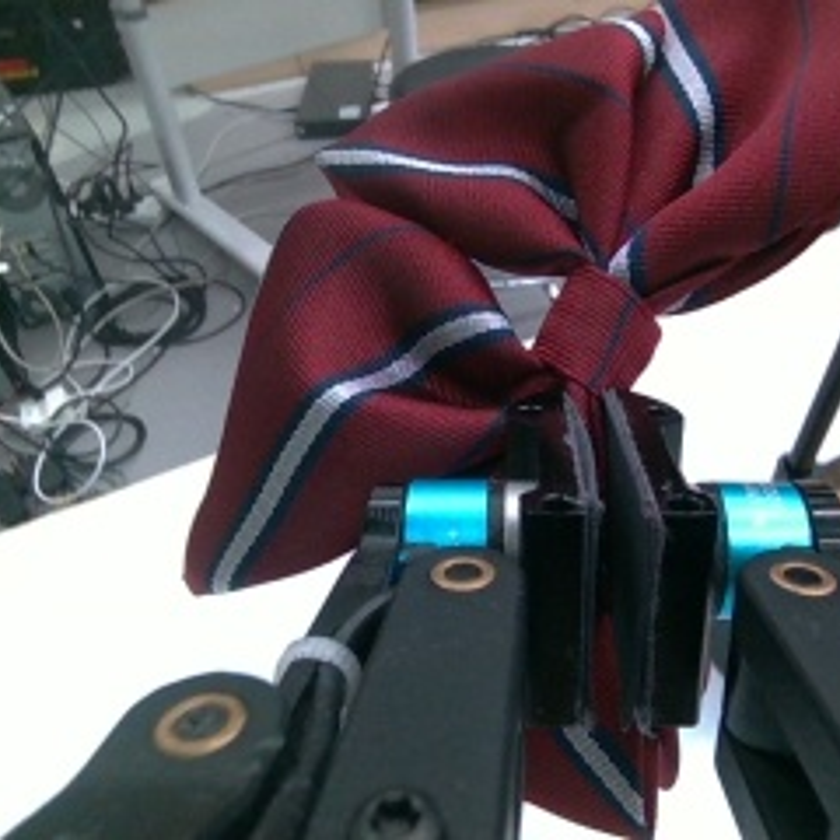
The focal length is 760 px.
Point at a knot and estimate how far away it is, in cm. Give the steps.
Position in the image: (600, 330)
Edge pixels: (575, 383), (624, 286)
Apparent size = sqrt((624 - 575)**2 + (383 - 286)**2) = 109 px
Real size ~ 1.6 cm
Depth = focal length * real size / apparent size = 760 * 1.6 / 109 = 11.2 cm
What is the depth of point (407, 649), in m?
0.060
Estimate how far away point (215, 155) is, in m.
1.904
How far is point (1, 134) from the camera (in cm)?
120.7
